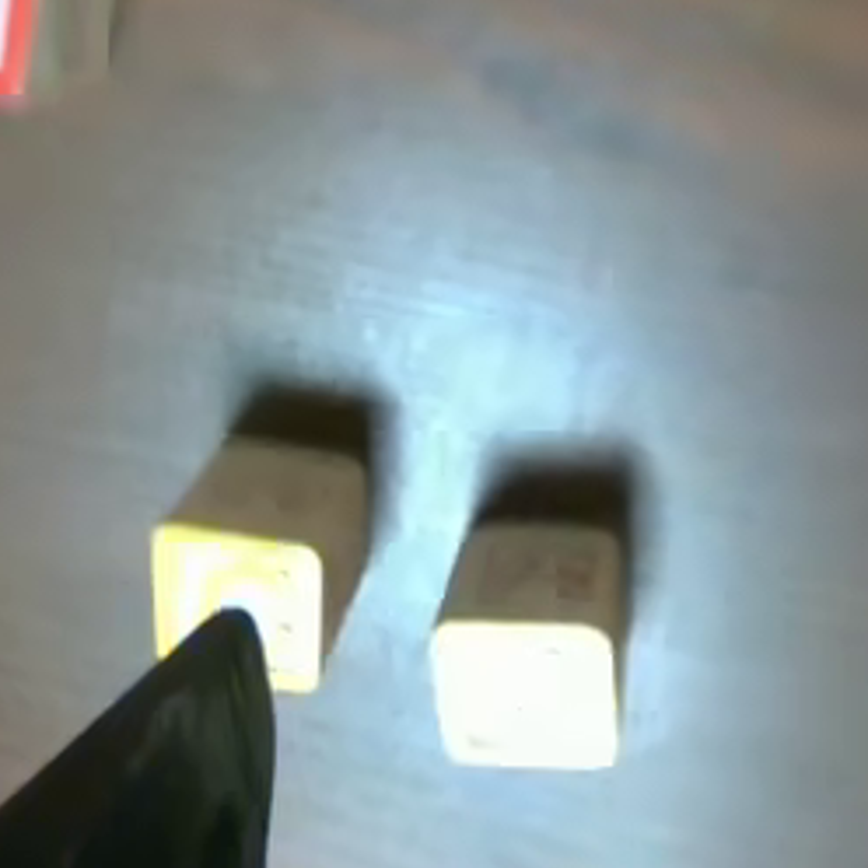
- Distance of the yellow cube at 530,666 from the lens?
A. 192mm B. 135mm
- A.
- the yellow cube at 530,666, width
A. 50mm B. 32mm
- B.
